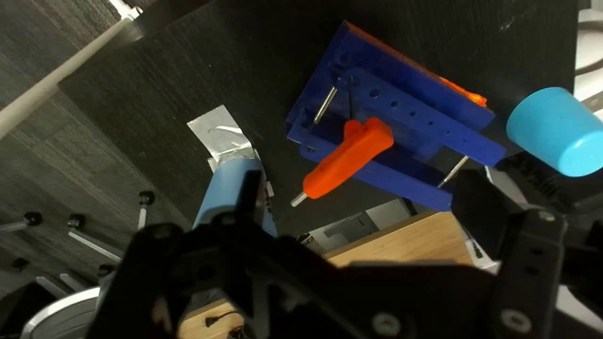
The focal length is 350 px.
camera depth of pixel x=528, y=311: 7cm
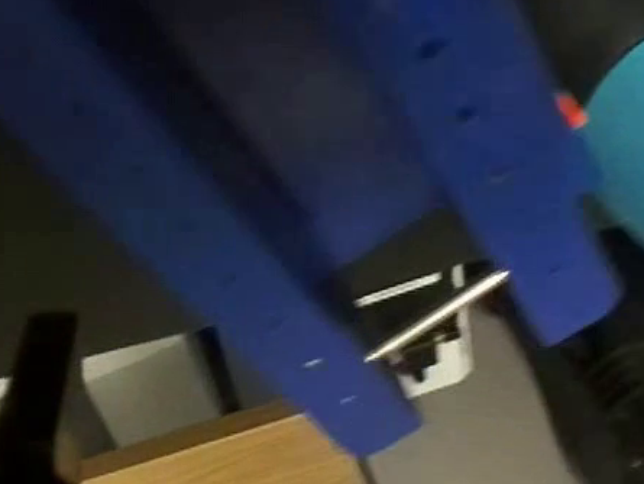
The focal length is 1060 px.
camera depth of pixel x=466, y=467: 145cm
